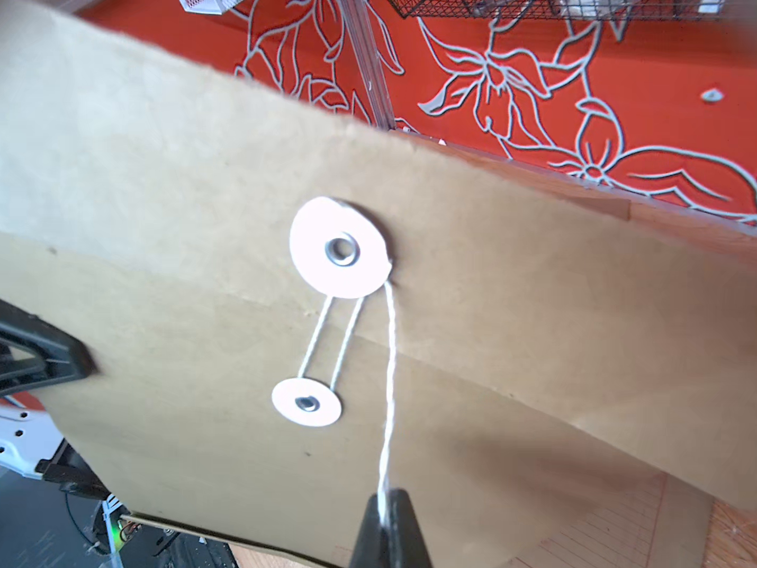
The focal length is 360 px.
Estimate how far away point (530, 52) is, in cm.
54.4
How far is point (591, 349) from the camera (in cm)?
8.6
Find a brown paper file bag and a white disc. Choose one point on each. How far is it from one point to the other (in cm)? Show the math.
Brown paper file bag: at (598, 351), depth ≈ 8.6 cm
White disc: at (337, 243), depth ≈ 8.2 cm
Gap across the image ≈ 6.7 cm
Depth gap = 8.6 - 8.2 = 0.4 cm
Total distance = sqrt(gap across the image^2 + depth gap^2) = sqrt(6.7^2 + 0.4^2) = 6.7 cm
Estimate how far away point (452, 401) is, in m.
0.11
